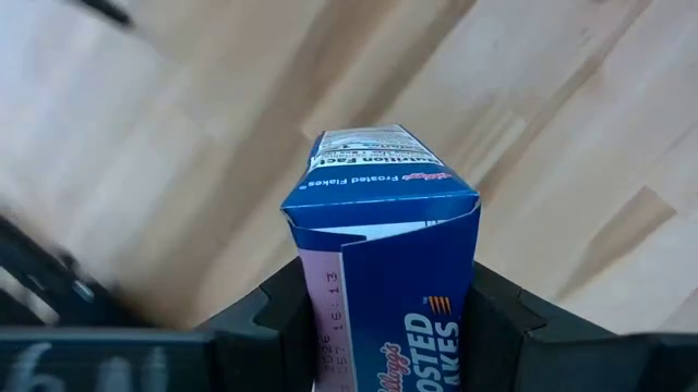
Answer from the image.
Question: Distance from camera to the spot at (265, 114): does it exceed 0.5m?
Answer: nope

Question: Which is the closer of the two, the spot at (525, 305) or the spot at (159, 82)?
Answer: the spot at (525, 305)

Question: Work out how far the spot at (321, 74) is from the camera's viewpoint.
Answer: around 0.27m

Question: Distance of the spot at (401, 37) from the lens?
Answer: around 0.26m

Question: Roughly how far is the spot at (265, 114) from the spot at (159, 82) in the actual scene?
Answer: around 0.09m

